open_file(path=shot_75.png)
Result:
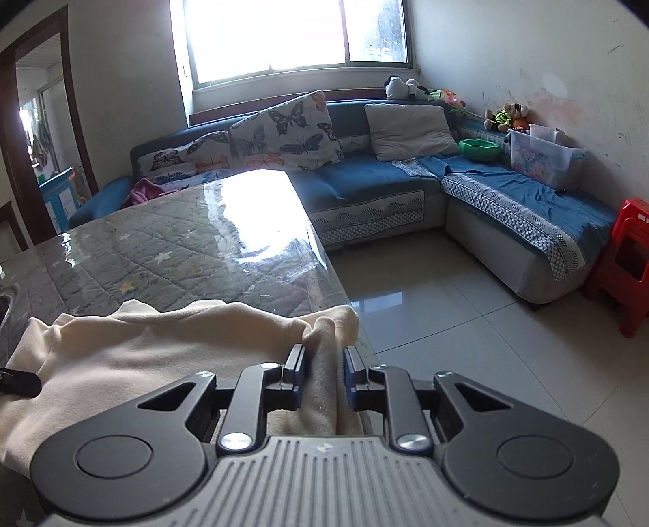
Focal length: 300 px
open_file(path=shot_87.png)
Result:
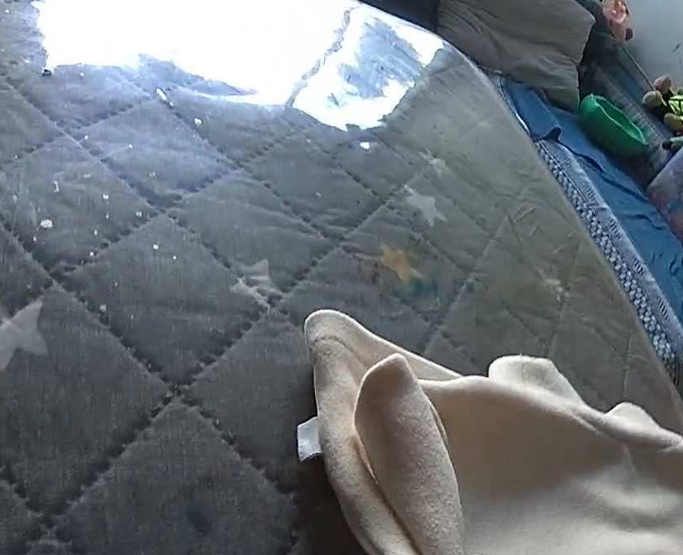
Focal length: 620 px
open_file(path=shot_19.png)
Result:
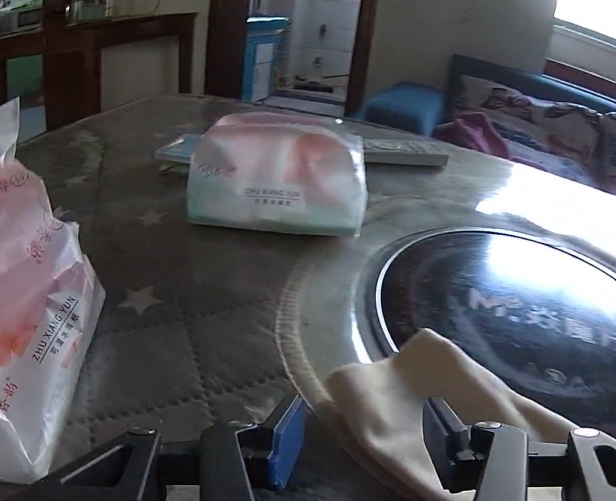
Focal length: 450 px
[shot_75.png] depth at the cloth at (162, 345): 0.5 feet
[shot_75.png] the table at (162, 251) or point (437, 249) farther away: point (437, 249)
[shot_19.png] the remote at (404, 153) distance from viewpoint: 1.4 feet
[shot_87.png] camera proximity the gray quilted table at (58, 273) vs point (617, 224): the gray quilted table at (58, 273)
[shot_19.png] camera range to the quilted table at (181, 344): 0.7 feet
